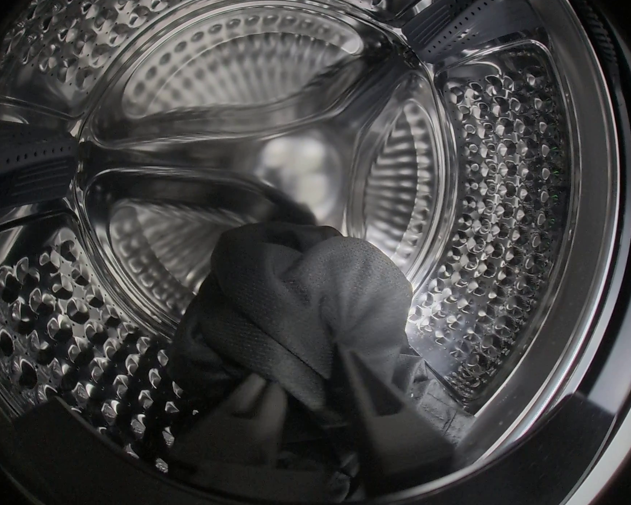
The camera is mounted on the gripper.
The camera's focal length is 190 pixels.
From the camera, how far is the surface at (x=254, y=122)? Depth: 5.6 in.
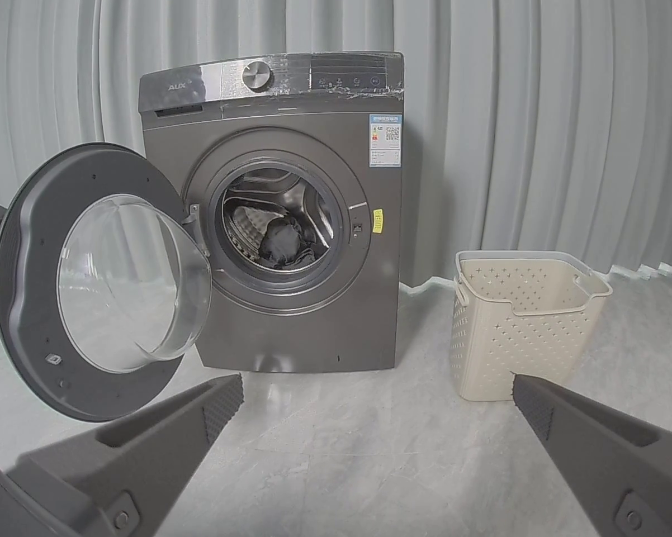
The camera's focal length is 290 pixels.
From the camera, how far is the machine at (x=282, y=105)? Depth: 20.8 in.
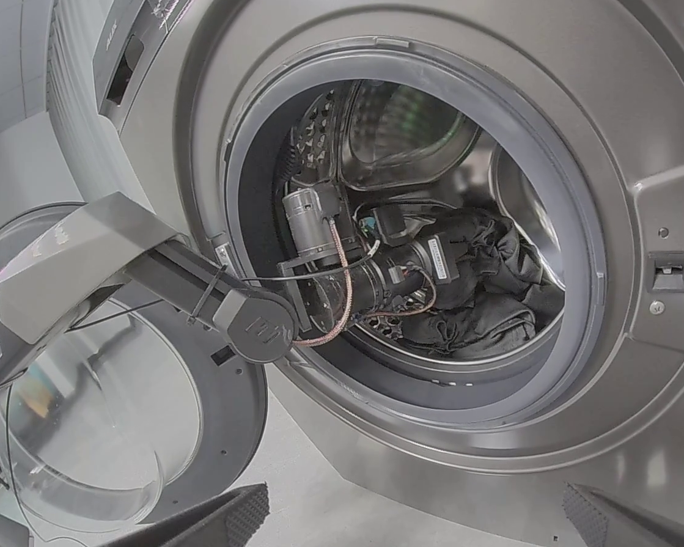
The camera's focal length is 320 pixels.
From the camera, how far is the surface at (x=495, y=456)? Depth: 10.1 in.
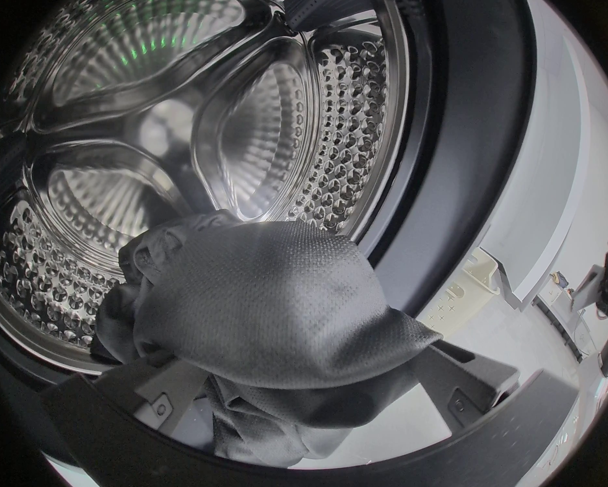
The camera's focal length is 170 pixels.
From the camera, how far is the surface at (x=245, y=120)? Depth: 8.3 in.
